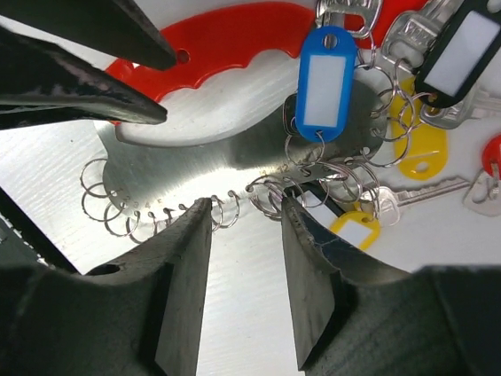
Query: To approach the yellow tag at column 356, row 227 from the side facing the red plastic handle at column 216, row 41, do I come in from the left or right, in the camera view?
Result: left
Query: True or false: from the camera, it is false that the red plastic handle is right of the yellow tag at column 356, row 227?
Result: true
